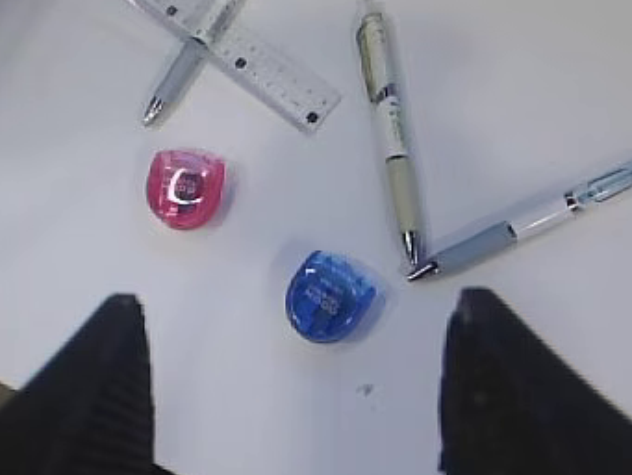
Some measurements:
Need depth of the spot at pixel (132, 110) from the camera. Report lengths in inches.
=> 19.5in
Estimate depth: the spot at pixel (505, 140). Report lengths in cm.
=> 46.7cm
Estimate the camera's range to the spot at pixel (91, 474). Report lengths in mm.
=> 92mm
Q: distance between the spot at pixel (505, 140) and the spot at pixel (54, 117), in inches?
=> 9.7in
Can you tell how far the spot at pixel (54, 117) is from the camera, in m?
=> 0.500m
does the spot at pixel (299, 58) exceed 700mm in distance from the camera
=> no
